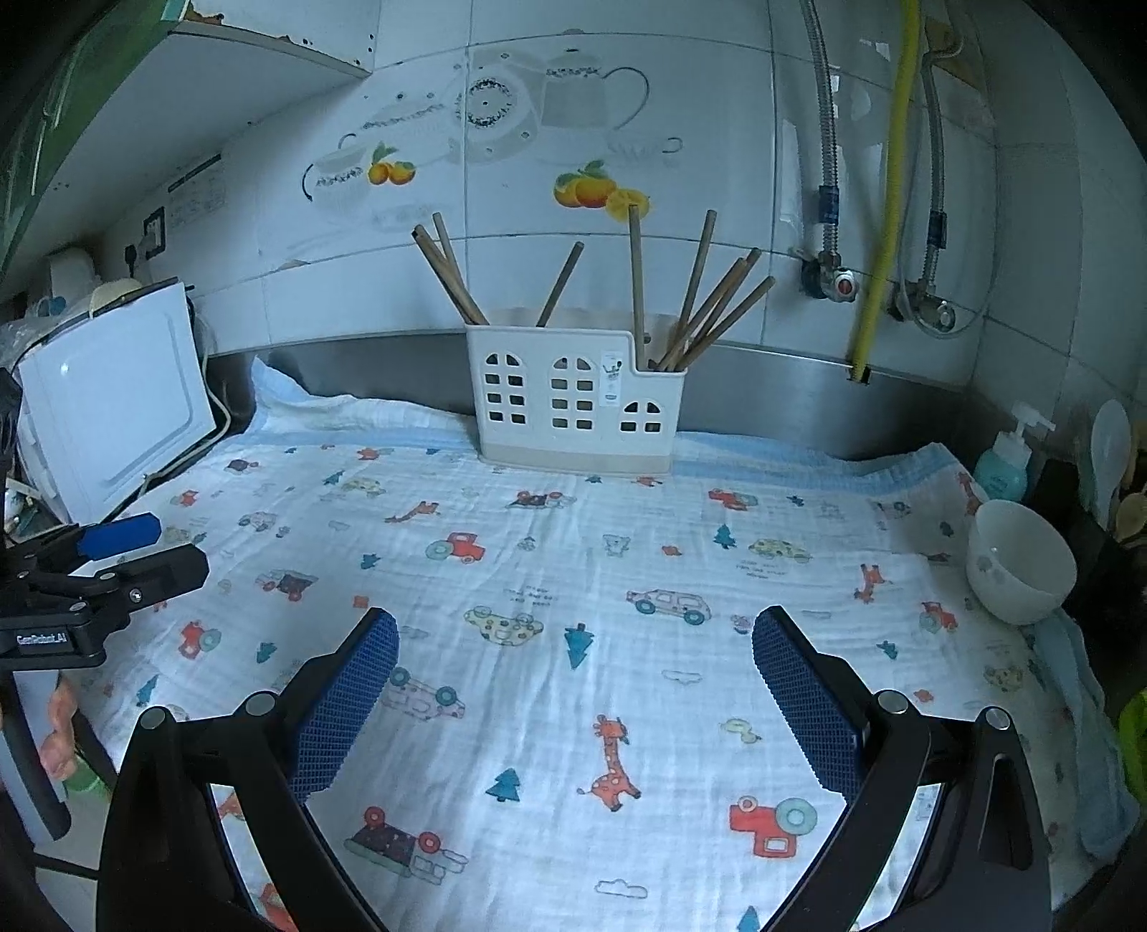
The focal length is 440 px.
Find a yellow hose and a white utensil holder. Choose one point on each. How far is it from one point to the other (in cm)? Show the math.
Yellow hose: pixel (894, 234), depth ≈ 31.1 cm
White utensil holder: pixel (559, 399), depth ≈ 38.2 cm
Difference across the image ≈ 39.5 cm
Depth difference = 38.2 - 31.1 = 7.1 cm
Total distance = √(difference across the image² + depth difference²) = √(39.5² + 7.1²) = 40.1 cm
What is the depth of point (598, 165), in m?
0.36
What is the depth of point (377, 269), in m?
0.45
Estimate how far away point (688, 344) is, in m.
0.37
